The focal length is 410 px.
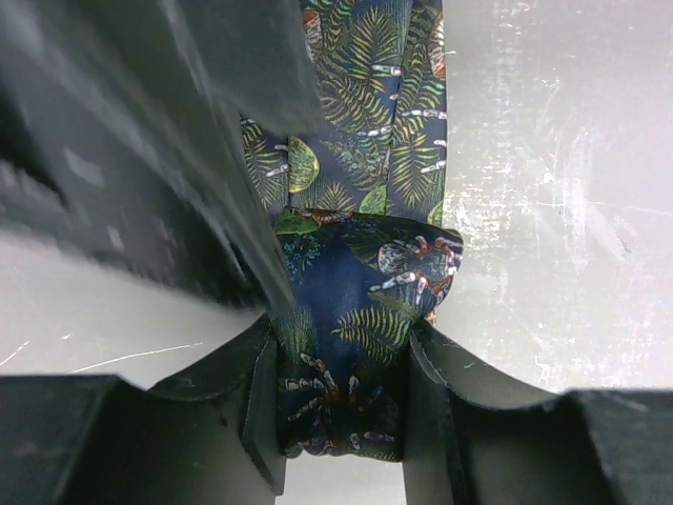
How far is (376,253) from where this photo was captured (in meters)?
0.112

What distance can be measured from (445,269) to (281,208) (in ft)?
0.182

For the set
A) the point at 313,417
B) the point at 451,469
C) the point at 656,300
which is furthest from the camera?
the point at 656,300

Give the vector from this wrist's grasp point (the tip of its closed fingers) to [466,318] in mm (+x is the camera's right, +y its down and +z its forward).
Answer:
(46, 5, 5)

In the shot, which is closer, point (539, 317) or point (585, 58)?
point (585, 58)

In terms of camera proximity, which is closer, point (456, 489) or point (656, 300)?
point (456, 489)

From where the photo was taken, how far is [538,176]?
0.140 m

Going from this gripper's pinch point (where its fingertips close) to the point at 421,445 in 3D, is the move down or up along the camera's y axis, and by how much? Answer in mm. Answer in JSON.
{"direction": "down", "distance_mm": 24}

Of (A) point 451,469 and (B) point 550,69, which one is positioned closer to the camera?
(A) point 451,469

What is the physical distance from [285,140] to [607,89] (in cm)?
10.6

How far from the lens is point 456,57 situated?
132mm

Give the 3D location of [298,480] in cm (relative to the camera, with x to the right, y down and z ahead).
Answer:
(-1.9, 9.9, 17.8)

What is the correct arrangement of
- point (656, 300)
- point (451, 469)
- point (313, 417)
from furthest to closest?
point (656, 300), point (313, 417), point (451, 469)

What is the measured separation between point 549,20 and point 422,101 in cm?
4.9

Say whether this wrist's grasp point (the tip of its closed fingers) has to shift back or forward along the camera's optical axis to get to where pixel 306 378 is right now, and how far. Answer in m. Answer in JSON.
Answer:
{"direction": "back", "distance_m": 0.036}

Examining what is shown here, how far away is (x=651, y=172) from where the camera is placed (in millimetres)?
138

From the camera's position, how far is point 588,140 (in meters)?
0.136

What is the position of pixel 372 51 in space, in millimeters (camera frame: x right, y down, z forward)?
(9, -60, 122)

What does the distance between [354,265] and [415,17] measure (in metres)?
0.077

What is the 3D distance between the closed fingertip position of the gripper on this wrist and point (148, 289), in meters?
0.076

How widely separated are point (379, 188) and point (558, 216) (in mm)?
66

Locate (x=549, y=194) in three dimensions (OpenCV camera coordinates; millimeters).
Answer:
(72, -20, 141)

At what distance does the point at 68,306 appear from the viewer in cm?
16.1

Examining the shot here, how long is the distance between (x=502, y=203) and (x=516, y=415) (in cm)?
11.1

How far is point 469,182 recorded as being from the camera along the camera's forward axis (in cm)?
14.2

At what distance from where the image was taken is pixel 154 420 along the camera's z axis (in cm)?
4.6

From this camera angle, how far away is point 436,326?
6.12 inches
